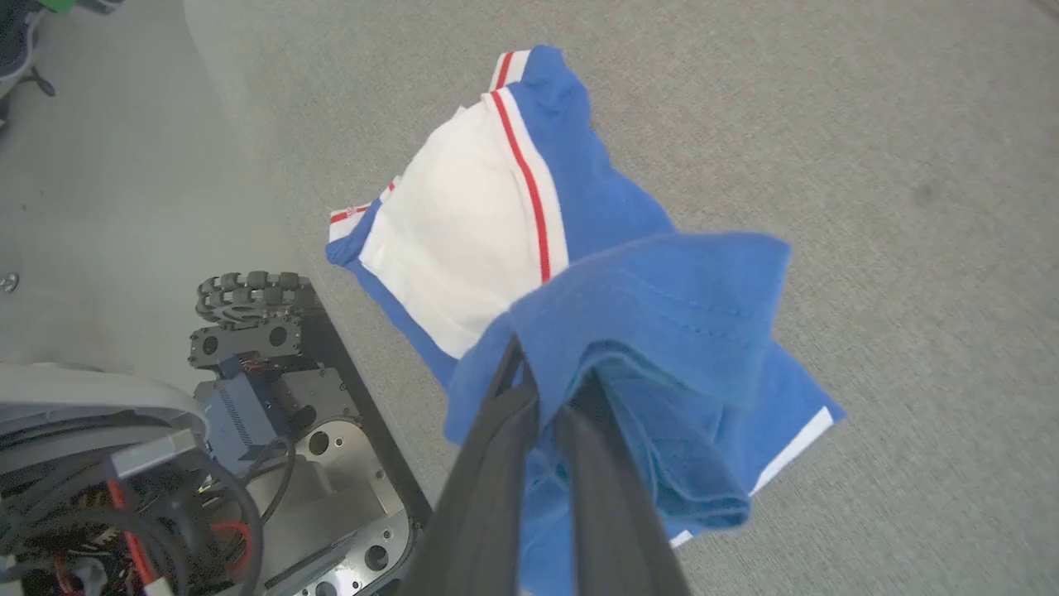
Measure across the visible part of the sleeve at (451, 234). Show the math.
Real size ≈ 16.3 cm
Edge pixels: (368, 292), (597, 135)
Apparent size = √((597 − 368)² + (292 − 135)²) = 278 px
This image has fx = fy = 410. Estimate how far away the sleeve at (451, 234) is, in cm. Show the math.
Distance from the camera = focal length × real size ÷ apparent size = 410 × 16.3 ÷ 278 = 24.0 cm
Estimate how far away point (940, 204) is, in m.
0.202
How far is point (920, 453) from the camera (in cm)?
17.8
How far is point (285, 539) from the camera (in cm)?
32.4
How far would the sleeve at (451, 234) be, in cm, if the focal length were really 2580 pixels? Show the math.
Distance from the camera = focal length × real size ÷ apparent size = 2580 × 16.3 ÷ 278 = 151.3 cm
